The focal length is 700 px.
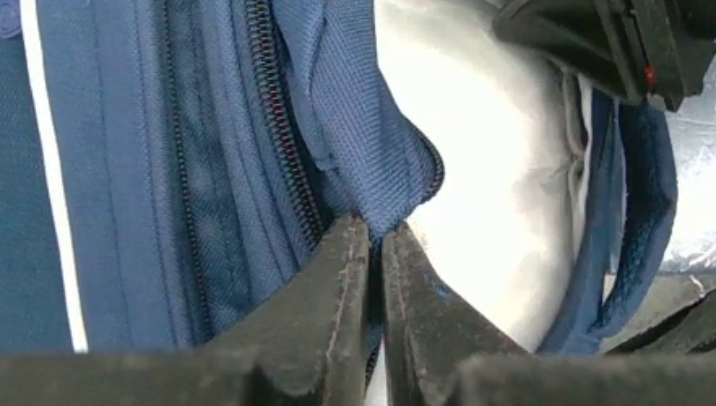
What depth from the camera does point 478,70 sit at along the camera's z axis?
31.4cm

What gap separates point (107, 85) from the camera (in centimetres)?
15.5

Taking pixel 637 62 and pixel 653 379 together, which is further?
pixel 637 62

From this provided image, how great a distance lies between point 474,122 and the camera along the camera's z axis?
31.3cm

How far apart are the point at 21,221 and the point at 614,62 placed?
8.55 inches

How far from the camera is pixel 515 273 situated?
1.015 ft

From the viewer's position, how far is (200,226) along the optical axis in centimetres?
15.7

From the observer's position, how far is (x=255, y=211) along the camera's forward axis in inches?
5.84

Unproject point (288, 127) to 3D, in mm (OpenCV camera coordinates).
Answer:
(-15, -16, 150)

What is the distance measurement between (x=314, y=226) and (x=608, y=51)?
0.568ft

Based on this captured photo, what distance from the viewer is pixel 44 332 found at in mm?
172

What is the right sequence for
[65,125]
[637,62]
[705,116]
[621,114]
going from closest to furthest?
[65,125] → [637,62] → [621,114] → [705,116]

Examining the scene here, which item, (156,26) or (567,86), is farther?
(567,86)

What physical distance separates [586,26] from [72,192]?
0.199m

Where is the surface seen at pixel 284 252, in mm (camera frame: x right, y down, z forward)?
(-15, 10, 147)

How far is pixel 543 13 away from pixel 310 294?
216 mm

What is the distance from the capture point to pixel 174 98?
0.154 meters

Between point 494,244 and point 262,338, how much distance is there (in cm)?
23.6

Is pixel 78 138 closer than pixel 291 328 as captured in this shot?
No

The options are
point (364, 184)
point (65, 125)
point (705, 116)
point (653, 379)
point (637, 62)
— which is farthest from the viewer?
point (705, 116)

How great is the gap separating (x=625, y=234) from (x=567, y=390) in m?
0.295

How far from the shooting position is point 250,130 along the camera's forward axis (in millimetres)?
147

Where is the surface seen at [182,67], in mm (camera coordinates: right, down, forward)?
(-39, -30, 154)
